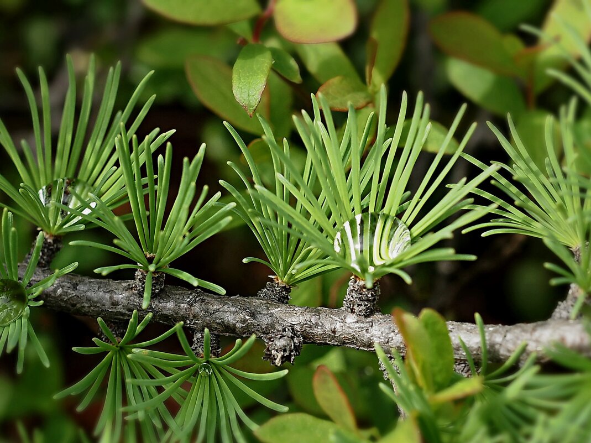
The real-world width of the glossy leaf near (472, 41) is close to 0.7 cm.
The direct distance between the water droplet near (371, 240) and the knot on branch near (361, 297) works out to 0.7 cm.
